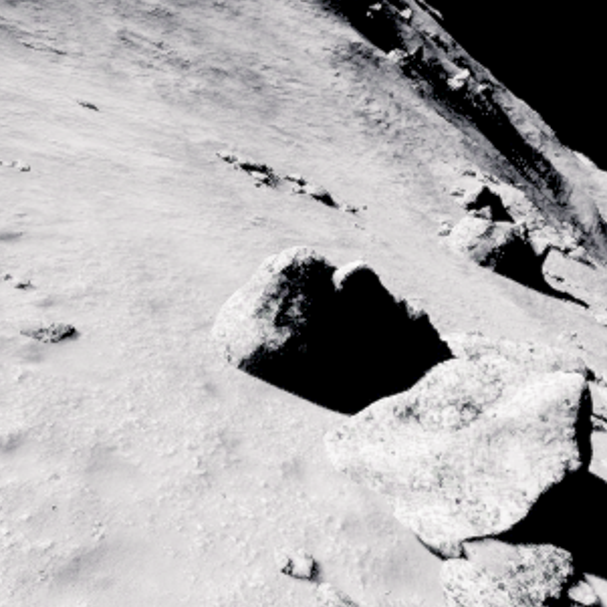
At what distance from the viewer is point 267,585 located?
7155mm

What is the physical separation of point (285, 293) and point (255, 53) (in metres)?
56.4

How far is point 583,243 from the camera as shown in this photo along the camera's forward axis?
228ft

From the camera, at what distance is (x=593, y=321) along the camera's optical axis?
32.2m

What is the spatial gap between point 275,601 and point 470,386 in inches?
215

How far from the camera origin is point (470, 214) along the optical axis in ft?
116

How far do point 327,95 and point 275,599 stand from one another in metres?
62.8

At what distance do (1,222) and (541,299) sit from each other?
2521 cm

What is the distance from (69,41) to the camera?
1410 inches

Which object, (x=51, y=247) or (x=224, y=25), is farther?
(x=224, y=25)

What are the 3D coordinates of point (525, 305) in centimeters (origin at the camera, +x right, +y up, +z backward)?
(871, -31, -2811)

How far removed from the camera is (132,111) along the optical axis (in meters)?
30.2

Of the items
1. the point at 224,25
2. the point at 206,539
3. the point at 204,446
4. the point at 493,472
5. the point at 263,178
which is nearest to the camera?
the point at 206,539

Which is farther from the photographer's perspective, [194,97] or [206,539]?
[194,97]

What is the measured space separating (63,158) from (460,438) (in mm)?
14454

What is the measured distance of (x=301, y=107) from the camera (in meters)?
58.0

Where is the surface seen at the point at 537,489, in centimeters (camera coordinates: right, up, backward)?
(340, -281, -995)

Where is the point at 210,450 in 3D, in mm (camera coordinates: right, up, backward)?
(-1375, -2159, -9120)

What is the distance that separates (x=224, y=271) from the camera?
16172 mm

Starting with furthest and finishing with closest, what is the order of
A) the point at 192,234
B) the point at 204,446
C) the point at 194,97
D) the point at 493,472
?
the point at 194,97
the point at 192,234
the point at 493,472
the point at 204,446

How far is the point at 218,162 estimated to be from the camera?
94.6ft

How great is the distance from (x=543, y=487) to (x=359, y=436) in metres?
2.76

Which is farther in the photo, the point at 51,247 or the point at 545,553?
the point at 51,247
